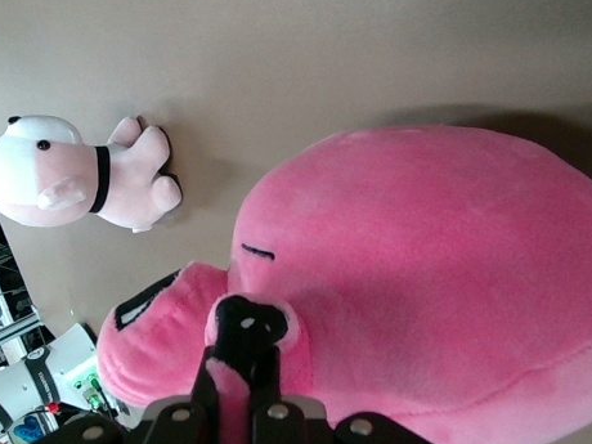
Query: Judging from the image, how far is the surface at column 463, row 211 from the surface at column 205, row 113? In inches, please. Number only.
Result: 13.1
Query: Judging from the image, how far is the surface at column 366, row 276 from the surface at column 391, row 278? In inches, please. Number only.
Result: 0.3
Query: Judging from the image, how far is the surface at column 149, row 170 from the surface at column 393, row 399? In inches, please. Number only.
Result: 16.6
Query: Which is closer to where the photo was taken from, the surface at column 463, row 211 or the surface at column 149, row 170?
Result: surface at column 463, row 211
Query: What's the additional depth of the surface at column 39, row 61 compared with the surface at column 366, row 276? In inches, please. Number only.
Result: 22.1
